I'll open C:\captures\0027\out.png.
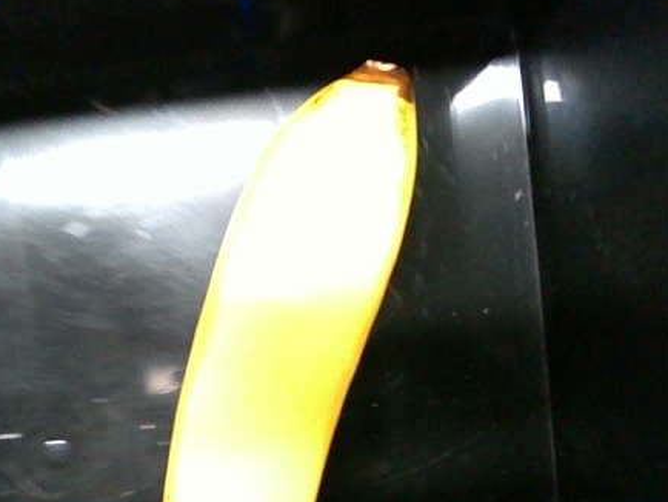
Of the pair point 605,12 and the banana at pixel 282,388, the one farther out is point 605,12.
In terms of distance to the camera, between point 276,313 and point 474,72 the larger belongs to point 474,72.
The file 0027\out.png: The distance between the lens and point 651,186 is 12.8 centimetres.
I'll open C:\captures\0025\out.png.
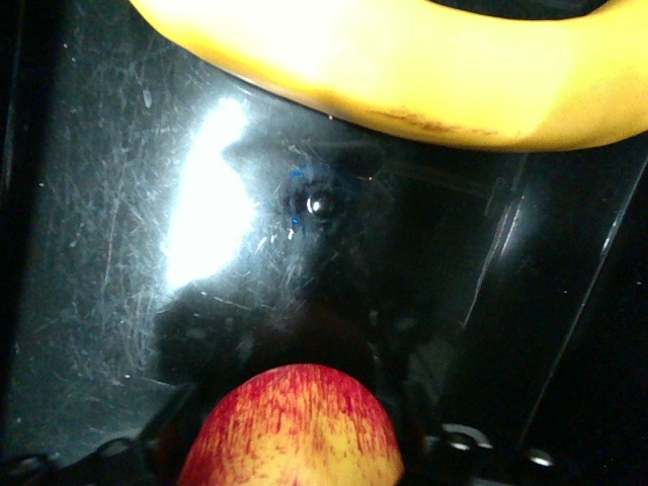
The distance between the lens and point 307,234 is 14.3 centimetres.
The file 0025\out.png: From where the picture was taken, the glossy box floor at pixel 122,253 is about 14.3 centimetres away.
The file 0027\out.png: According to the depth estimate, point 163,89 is 17.2 centimetres from the camera.
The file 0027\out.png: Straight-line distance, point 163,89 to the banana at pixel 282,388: 10.1 centimetres.
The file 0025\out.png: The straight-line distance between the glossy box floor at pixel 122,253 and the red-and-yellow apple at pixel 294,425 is 8.9 centimetres.
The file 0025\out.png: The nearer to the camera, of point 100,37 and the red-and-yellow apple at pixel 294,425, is the red-and-yellow apple at pixel 294,425.
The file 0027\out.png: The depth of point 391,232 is 11.6 centimetres.
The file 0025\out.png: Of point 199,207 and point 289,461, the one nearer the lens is point 289,461.
